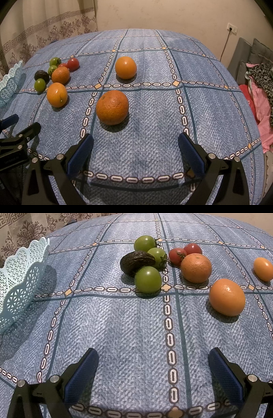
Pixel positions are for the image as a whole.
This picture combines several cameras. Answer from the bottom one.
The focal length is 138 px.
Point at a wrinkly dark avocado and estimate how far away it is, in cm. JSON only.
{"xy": [136, 262], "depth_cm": 14.5}
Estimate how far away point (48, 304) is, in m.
0.147
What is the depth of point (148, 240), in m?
0.182
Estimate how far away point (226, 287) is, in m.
0.120
